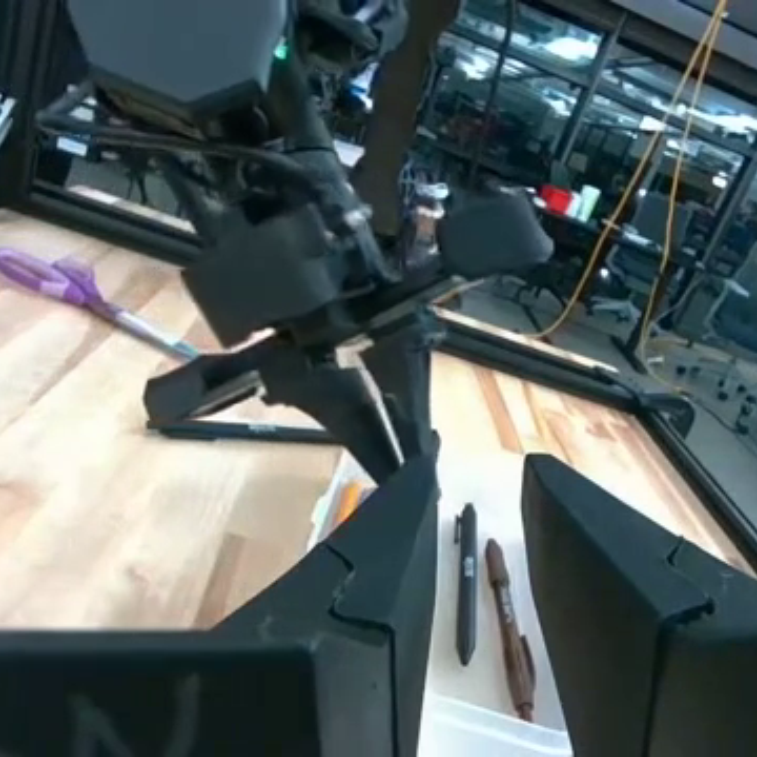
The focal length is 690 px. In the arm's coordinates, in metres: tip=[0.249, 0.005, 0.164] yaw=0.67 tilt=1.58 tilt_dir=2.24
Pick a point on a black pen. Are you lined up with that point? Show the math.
Black pen: pixel (463, 537)
Spot straight below the gripper: below the image
Error right in the image: about 0.069 m
Error up in the image: about 0.279 m
Image right, in the arm's axes = (cos(yaw), sin(yaw)) = (cos(0.67), sin(0.67)) = (0.784, 0.621)
Image up, in the arm's axes = (-sin(yaw), cos(yaw)) = (-0.621, 0.784)
Move = error right * image right + error up * image up = 0.069 * (0.784, 0.621) + 0.279 * (-0.621, 0.784) = (-0.119, 0.262) m
Goal = tip + move = (0.249, 0.005) + (-0.119, 0.262) = (0.130, 0.267) m
Length of the move = sqrt((-0.119)^2 + 0.262^2) = 0.288 m
Lined up (within 0.02 m)? 0.288 >= 0.02, so no
